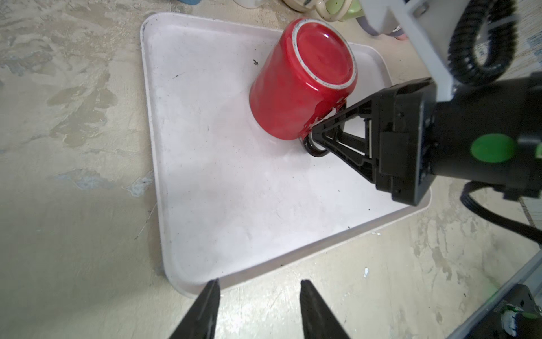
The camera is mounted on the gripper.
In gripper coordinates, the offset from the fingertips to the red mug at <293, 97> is 0.027 m right, 0.063 m up and 0.110 m forward.
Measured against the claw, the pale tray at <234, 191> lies left.
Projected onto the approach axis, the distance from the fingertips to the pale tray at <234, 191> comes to 0.093 m.
